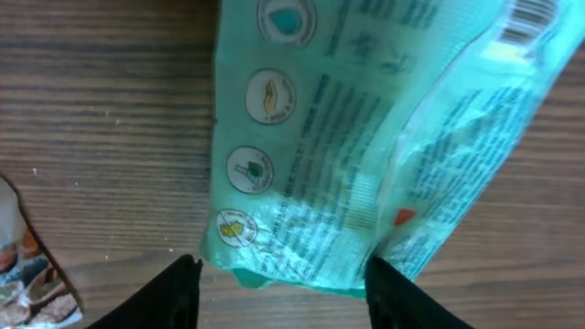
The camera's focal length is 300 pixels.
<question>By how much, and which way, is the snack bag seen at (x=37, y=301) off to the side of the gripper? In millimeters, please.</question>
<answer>Left: 117 mm</answer>
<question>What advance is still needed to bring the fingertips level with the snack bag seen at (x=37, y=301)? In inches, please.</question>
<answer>1.0 in</answer>
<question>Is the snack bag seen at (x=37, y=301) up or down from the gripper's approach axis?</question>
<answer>Down</answer>
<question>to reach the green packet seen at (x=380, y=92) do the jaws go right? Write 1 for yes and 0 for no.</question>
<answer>1</answer>
